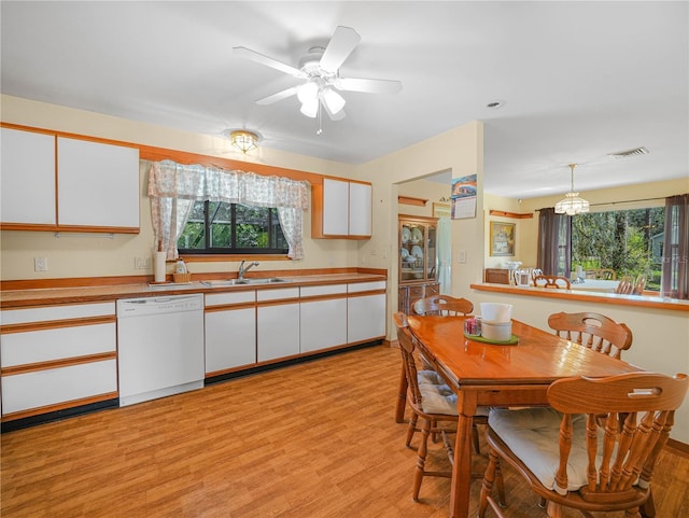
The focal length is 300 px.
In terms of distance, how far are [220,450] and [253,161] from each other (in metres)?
2.89

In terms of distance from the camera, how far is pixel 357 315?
12.2 ft

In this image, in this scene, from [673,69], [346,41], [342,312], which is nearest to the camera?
[346,41]

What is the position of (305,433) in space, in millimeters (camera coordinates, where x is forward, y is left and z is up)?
(2066, 271, -1203)

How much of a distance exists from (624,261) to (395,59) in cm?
657

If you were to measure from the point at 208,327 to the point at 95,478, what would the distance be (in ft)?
4.04

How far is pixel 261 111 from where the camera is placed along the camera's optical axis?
274cm

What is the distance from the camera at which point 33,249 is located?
8.17ft

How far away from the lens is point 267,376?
9.84 feet

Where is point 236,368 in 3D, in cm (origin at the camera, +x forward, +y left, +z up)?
(288, 104, -106)

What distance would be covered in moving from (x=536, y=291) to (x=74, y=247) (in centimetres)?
402

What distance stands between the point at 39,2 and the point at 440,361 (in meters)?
2.71

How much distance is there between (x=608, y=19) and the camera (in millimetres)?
1623

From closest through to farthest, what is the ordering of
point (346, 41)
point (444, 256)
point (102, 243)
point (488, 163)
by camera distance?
1. point (346, 41)
2. point (102, 243)
3. point (488, 163)
4. point (444, 256)

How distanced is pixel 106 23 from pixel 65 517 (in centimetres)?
256

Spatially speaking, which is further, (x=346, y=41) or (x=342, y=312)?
(x=342, y=312)

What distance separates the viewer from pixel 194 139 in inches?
125

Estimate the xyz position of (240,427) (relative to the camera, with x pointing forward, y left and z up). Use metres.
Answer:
(2.13, 0.74, -1.20)

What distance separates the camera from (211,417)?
2.26 meters

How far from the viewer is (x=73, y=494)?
5.05 ft

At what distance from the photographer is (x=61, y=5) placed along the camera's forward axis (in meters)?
1.57

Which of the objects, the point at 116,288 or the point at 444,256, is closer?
the point at 116,288

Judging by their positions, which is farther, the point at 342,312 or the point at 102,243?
the point at 342,312
